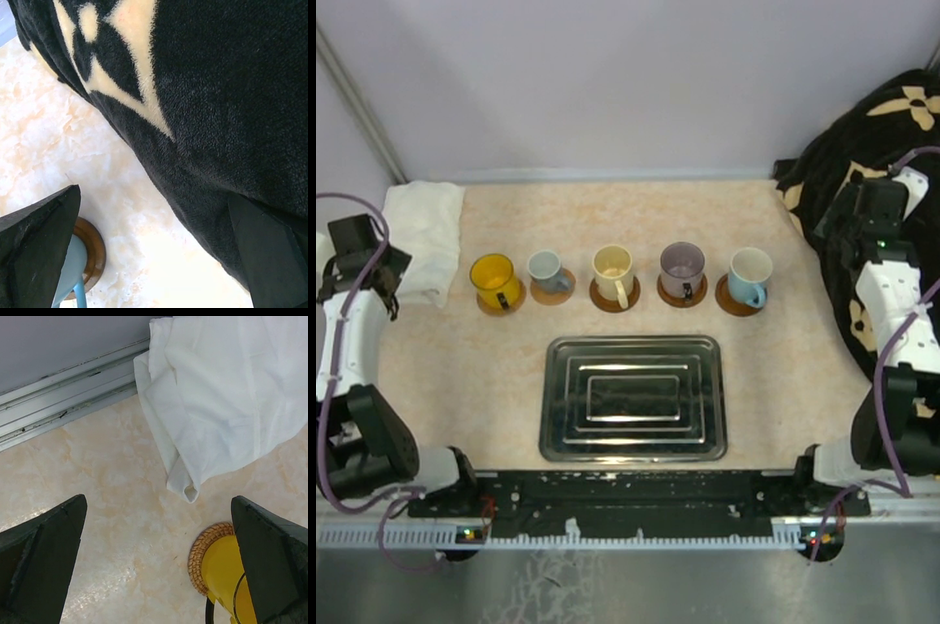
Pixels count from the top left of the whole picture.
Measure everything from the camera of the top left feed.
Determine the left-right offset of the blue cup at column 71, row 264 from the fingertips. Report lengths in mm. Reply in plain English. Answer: The side offset from the fingertips to the blue cup at column 71, row 264 works out to 95 millimetres left.
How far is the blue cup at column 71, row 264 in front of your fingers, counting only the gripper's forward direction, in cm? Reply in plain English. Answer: The approach-axis offset between the TCP and the blue cup at column 71, row 264 is 0.6 centimetres.
